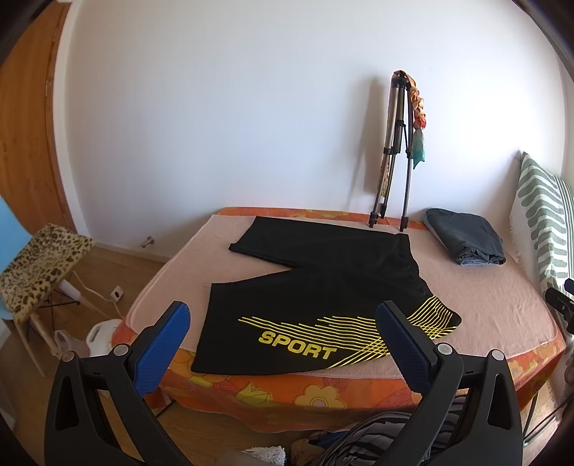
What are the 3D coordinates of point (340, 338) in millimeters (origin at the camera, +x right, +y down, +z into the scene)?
(90, 157, 319)

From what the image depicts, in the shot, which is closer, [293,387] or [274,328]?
[293,387]

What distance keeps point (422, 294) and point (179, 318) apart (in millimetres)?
444

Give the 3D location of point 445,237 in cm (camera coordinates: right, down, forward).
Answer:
(48.3, -0.9, 53.0)

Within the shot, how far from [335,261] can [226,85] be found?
637 mm

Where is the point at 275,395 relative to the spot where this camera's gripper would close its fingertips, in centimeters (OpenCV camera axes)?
(-1.1, 17.6, 11.4)

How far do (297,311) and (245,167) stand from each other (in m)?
0.542

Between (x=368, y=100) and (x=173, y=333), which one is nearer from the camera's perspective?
(x=173, y=333)

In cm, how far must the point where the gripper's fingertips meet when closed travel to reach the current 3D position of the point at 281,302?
27.0

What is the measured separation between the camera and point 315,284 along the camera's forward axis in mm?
425

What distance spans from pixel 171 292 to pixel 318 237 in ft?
1.264

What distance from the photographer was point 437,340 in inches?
11.58

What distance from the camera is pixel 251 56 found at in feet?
1.675

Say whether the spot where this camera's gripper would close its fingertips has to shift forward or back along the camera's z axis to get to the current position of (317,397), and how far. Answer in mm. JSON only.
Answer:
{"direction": "forward", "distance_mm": 110}

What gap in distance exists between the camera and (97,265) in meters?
0.988

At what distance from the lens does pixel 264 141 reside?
669 millimetres

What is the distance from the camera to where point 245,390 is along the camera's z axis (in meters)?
0.251

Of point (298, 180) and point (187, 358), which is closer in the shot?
point (187, 358)

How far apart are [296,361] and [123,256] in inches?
49.70

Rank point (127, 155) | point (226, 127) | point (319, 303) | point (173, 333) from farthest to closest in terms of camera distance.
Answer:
point (127, 155) → point (226, 127) → point (319, 303) → point (173, 333)

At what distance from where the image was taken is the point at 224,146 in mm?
696

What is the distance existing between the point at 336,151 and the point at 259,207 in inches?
13.43

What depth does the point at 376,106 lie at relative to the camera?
0.544 metres

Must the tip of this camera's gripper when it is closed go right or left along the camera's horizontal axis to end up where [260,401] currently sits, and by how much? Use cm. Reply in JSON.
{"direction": "left", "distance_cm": 3.3}

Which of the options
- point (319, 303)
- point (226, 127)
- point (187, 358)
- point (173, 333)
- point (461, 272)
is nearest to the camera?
point (173, 333)

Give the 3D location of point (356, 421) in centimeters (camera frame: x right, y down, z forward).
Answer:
(11.5, 29.0, 25.0)

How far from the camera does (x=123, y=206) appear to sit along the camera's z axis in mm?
917
